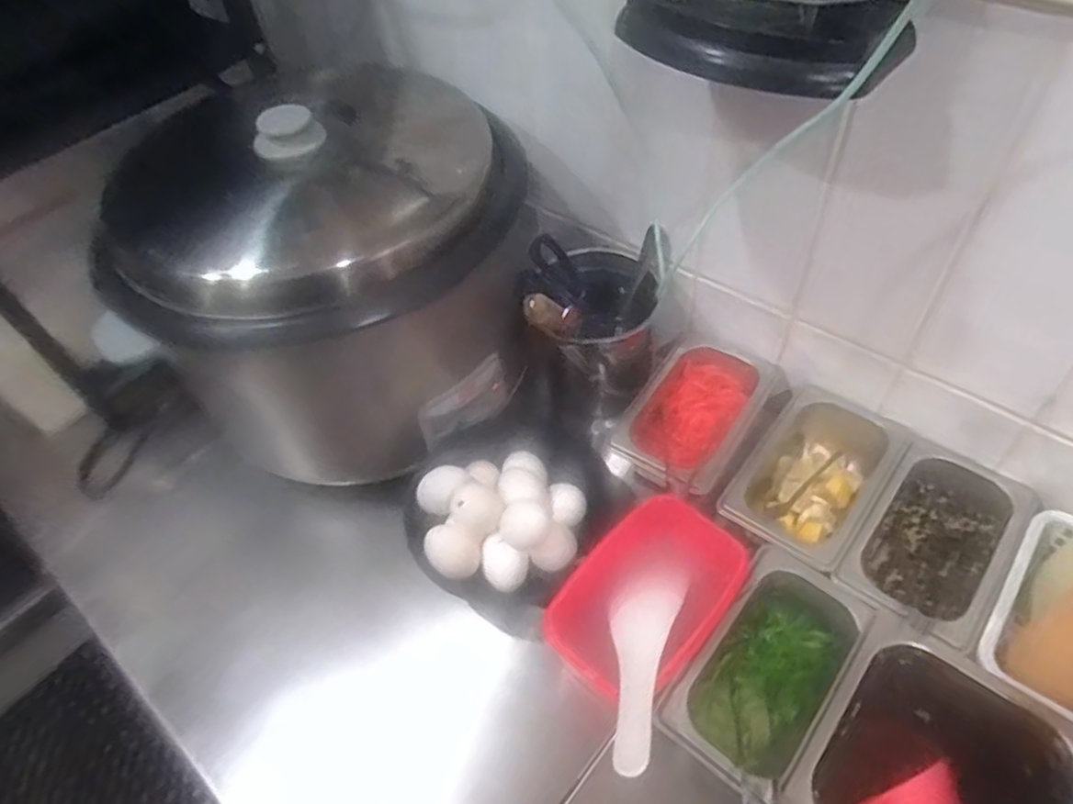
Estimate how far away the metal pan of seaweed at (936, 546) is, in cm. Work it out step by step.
Opposite edges: (975, 463), (899, 615)
Physical size ≈ 14.3 cm
Size in pixels = √((975 - 899)² + (615 - 463)²) = 170 px
Focal length ≈ 680 px
Distance = focal length × physical size / size in pixels = 680 × 14.3 / 170 = 57.2 cm
